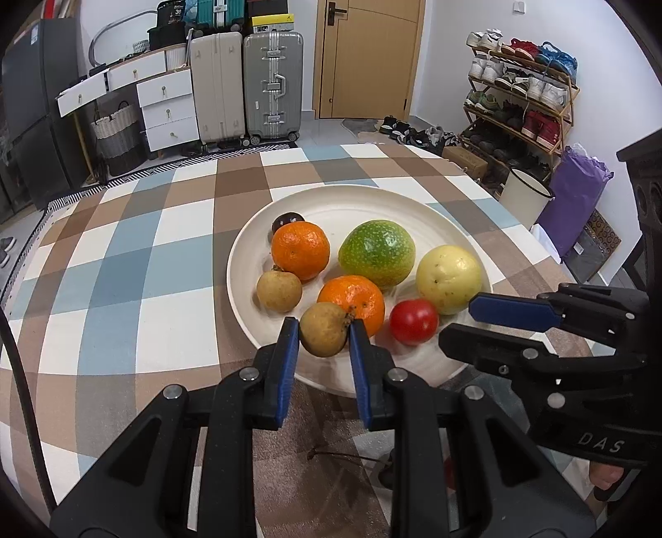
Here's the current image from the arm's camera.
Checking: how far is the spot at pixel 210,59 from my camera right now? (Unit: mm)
About 1180 mm.
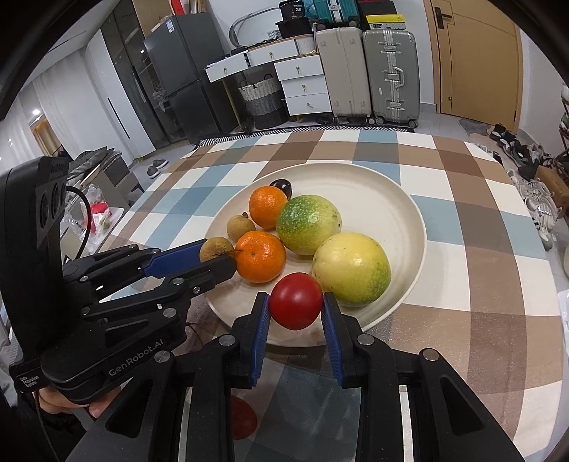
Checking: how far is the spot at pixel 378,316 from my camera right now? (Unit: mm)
About 140 mm.
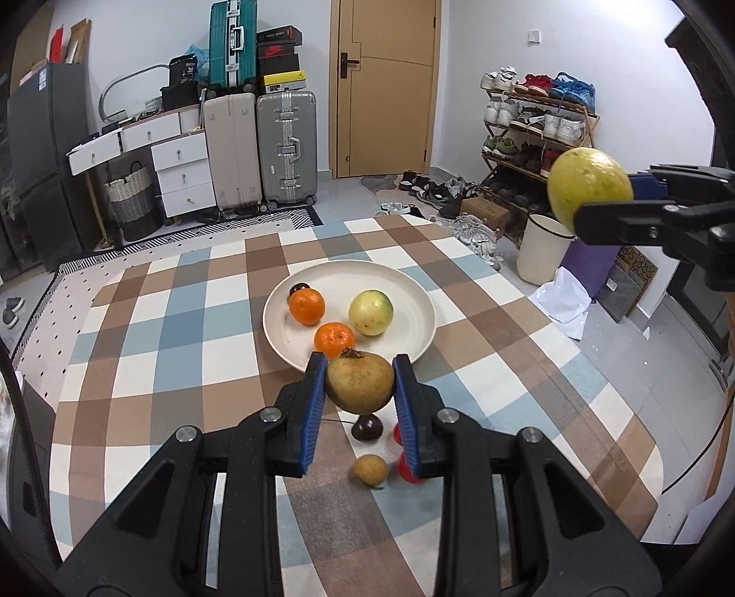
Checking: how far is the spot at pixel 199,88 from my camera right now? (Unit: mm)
About 1382 mm.
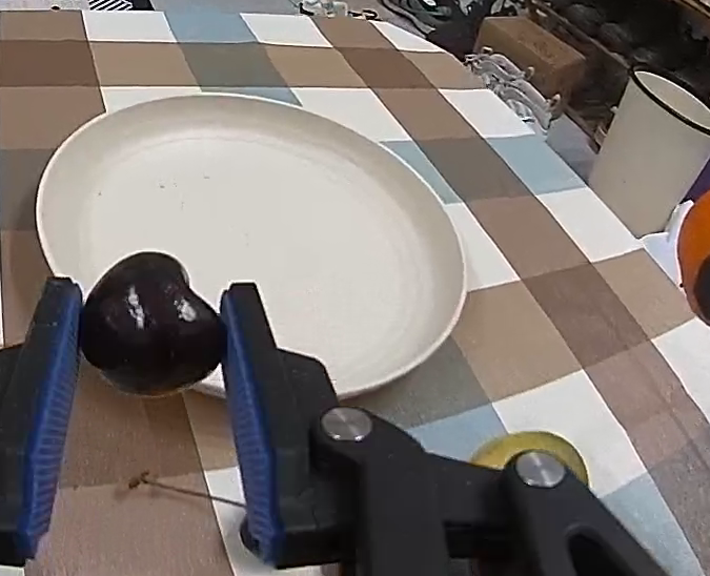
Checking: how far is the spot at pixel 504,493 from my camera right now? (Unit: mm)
About 84 mm.
